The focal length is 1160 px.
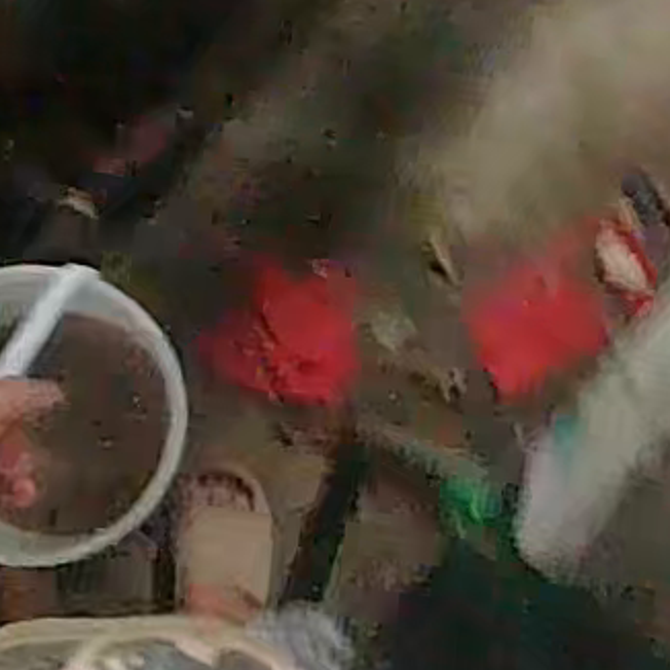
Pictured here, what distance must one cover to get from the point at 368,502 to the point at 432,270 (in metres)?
0.343

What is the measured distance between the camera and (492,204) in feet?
6.012

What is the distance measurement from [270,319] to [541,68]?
59.2 centimetres

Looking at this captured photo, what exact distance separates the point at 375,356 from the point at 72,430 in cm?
89.6

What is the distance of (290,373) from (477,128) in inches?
19.34

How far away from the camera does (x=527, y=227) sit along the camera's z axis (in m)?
1.869

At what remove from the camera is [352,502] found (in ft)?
5.313

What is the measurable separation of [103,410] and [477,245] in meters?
1.127

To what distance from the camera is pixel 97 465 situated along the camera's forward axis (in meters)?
0.790

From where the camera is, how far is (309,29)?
1.681 m

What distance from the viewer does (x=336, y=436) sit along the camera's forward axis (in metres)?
1.632

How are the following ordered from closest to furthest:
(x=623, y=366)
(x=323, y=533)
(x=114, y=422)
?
(x=623, y=366)
(x=114, y=422)
(x=323, y=533)

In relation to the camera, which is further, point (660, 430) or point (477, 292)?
point (477, 292)

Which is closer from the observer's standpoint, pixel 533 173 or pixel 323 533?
pixel 323 533

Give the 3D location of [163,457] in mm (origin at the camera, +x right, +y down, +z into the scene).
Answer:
(-119, 84, 795)

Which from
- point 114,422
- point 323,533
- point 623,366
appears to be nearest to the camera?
point 623,366

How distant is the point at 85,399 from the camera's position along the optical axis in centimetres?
79.0

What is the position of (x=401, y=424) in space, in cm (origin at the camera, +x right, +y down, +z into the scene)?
(9.4, 12.6, 164.3)

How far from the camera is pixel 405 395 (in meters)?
1.651

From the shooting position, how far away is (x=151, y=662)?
1.508 feet

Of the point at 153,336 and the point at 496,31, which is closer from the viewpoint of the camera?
the point at 153,336

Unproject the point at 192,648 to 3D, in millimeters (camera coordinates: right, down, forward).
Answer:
(-62, 135, 495)

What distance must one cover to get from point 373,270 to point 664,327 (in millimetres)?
985
